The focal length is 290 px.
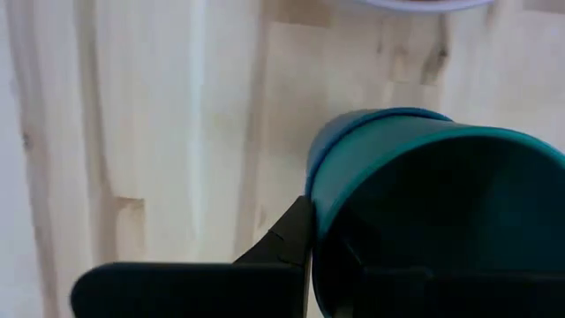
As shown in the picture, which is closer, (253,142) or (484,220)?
(484,220)

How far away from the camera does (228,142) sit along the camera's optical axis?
215 mm

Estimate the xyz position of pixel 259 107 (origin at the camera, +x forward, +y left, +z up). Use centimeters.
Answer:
(21.0, 1.9, 4.0)

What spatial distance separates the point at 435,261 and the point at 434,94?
136 millimetres

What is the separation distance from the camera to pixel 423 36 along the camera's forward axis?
20.2cm

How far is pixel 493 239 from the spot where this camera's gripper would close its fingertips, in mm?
73

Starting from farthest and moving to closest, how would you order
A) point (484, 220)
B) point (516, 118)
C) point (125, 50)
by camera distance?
point (516, 118) > point (125, 50) > point (484, 220)

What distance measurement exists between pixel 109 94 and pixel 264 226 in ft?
0.50

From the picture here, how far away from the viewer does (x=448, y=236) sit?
125 millimetres

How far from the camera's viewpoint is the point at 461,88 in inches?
8.32

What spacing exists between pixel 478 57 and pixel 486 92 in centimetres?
2.6

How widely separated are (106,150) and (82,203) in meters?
0.05

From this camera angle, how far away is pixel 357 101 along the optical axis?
21.1 centimetres

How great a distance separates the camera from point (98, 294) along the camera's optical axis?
3.5 cm

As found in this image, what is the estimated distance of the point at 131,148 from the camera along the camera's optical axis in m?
0.21

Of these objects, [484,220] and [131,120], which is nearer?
[484,220]

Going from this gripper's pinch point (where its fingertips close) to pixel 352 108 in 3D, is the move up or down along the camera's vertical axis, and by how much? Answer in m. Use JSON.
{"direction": "up", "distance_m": 0.059}

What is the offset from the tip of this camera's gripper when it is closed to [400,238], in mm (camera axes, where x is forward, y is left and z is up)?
(25, -44, -17)

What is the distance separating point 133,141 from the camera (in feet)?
0.70

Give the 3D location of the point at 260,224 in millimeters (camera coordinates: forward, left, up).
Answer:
(232, 19, -51)

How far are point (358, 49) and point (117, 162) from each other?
197 millimetres

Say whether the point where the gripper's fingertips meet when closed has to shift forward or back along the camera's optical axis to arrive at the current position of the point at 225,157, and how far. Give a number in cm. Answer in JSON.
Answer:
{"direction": "forward", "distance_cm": 10.8}

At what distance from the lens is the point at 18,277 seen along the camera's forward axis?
9.33 inches

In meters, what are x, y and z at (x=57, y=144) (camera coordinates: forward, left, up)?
(0.211, 0.170, 0.013)

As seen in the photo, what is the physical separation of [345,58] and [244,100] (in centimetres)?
7.8

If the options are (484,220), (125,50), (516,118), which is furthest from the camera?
(516,118)
